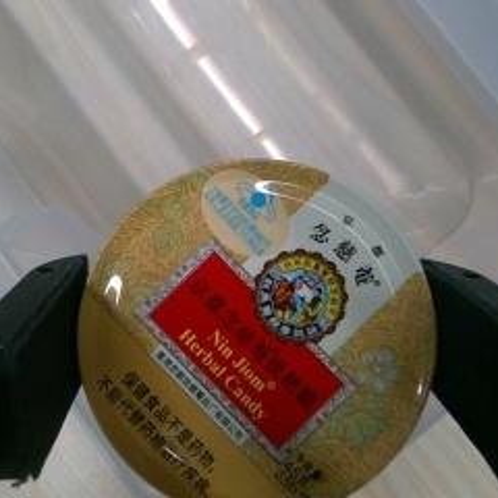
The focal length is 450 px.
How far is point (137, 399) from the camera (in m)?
0.075
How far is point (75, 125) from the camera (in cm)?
21.4
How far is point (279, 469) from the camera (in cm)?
7.4
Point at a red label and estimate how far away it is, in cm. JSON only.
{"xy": [270, 376], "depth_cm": 7.5}
